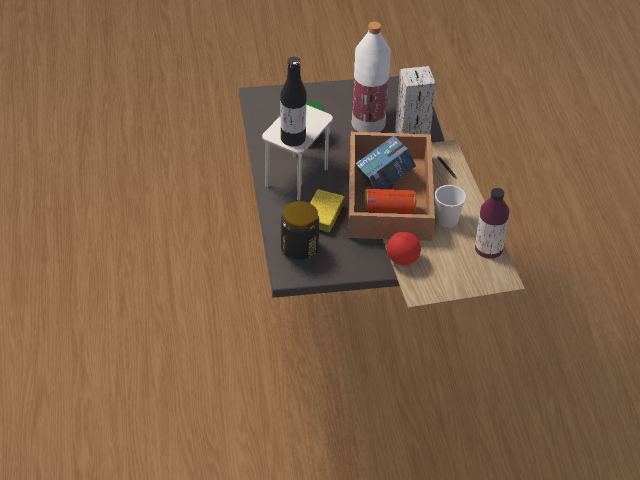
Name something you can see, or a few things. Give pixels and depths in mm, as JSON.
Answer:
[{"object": "sponge", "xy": [327, 209], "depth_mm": 3283}, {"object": "bottle", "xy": [492, 225], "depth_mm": 3147}]

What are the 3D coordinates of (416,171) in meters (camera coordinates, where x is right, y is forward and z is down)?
(0.241, 3.429, -0.171)

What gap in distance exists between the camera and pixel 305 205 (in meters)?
3.173

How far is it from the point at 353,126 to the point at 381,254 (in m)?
0.462

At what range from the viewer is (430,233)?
10.642ft

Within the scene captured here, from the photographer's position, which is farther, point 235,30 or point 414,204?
point 235,30

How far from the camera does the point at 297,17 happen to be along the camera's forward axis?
5.451 m

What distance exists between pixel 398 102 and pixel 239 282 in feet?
3.835

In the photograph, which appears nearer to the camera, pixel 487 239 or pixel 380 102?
pixel 487 239

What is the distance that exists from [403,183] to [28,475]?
1398 mm

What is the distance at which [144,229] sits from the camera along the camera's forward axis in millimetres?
4589

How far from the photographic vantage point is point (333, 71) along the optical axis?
17.101 ft

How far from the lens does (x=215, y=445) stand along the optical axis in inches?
156.32

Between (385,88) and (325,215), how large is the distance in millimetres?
400

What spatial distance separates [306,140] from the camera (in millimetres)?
3257

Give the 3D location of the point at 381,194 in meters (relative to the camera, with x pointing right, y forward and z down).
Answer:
(0.147, 3.270, -0.109)

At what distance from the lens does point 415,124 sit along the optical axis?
345.4 centimetres

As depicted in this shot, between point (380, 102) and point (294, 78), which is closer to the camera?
point (294, 78)
